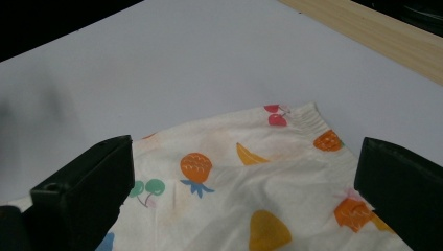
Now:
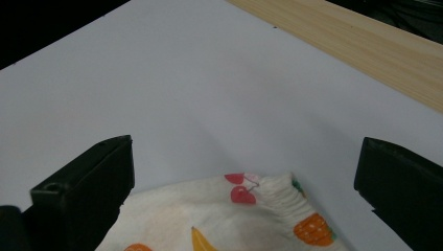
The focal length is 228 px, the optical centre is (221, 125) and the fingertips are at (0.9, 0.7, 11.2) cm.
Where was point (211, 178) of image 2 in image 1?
[253, 108]
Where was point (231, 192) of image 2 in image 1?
[268, 118]
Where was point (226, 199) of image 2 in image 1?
[264, 122]
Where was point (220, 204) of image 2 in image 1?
[259, 126]
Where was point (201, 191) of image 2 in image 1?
[245, 117]
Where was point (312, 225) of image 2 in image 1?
[327, 138]
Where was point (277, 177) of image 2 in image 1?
[303, 104]
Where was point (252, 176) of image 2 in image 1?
[284, 106]
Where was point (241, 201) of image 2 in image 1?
[276, 124]
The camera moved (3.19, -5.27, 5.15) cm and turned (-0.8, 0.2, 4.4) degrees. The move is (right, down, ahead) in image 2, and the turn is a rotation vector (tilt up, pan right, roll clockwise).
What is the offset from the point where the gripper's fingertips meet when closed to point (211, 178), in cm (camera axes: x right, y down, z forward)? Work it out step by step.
In image 1: (253, 108)
Lens distortion: small
Corrected for the turn = (253, 108) rotated by (0.8, -0.2, -4.4) degrees = (251, 102)
Disparity in y = 102 - 178 = -76 px
Pixels from centre = 102 - 125 = -23 px
Depth = (focal length * move down - pixels from centre * move ahead) / disparity = (228 * (-5.27) - (-23) * 5.15) / (-76) = (-1201.56 - (-118.45)) / (-76) = -1083.11 / (-76) = 14.3 cm
Right of the camera = (x - centre x) * depth / focal length = (211 - 221) * 14.3 / 228 = -0.6 cm
Down from the camera = (y - centre y) * depth / focal length = (178 - 125) * 14.3 / 228 = 3.3 cm
From the fingertips = (right, down, depth) - fingertips = (-0.6, 3.3, 14.3) - (0.9, 0.7, 11.2) = (-1.5, 2.6, 3.1) cm
Between the fingers? no
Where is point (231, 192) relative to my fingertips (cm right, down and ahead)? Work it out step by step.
In image 1: (268, 118)
Lens distortion: small
Corrected for the turn = (268, 118) rotated by (0.8, -0.2, -4.4) degrees = (266, 111)
Disparity in y = 111 - 192 = -81 px
Pixels from centre = 111 - 125 = -14 px
Depth = (focal length * move down - pixels from centre * move ahead) / disparity = (228 * (-5.27) - (-14) * 5.15) / (-81) = (-1201.56 - (-72.1)) / (-81) = -1129.46 / (-81) = 13.9 cm
Right of the camera = (x - centre x) * depth / focal length = (231 - 221) * 13.9 / 228 = 0.6 cm
Down from the camera = (y - centre y) * depth / focal length = (192 - 125) * 13.9 / 228 = 4.1 cm
From the fingertips = (right, down, depth) - fingertips = (0.6, 4.1, 13.9) - (0.9, 0.7, 11.2) = (-0.3, 3.4, 2.7) cm
Between the fingers? no
